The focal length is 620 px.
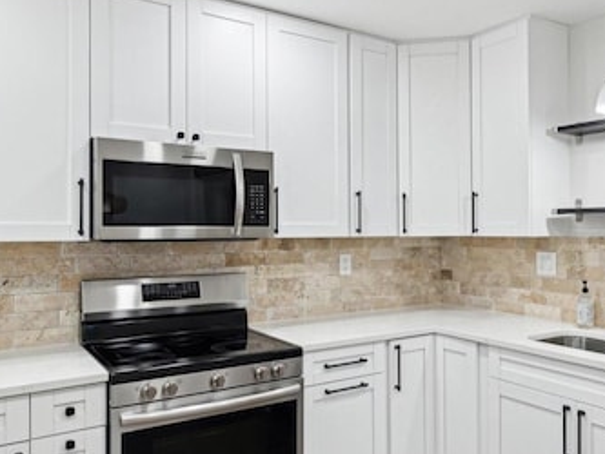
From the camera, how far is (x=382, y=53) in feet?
11.0

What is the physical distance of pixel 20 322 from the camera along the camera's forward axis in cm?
272

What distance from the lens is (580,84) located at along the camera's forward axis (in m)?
3.07

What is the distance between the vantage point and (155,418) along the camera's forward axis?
234 centimetres

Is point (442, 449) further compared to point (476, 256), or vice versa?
point (476, 256)

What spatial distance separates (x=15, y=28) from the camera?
241 cm

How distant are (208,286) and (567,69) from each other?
214cm

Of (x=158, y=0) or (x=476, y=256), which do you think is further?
(x=476, y=256)

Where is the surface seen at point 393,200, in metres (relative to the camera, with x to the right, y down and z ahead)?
(0.51, -0.15, 3.40)

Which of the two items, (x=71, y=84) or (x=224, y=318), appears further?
(x=224, y=318)

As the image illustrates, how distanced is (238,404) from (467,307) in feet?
5.93

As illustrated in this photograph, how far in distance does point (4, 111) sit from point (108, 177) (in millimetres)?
420

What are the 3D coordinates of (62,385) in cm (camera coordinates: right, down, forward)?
(-80, 54, 224)

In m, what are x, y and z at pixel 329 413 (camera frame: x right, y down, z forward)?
(0.13, 0.83, 2.82)

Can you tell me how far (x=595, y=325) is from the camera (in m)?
2.99

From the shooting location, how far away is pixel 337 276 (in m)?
3.56

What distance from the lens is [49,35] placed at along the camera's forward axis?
247 cm

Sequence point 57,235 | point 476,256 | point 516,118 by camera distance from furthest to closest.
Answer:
1. point 476,256
2. point 516,118
3. point 57,235

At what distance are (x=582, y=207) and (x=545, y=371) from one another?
0.90m

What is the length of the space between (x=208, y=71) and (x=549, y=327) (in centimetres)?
207

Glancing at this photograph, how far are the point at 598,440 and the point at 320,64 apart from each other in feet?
6.95

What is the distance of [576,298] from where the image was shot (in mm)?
3106

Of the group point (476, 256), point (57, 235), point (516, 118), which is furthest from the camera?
point (476, 256)
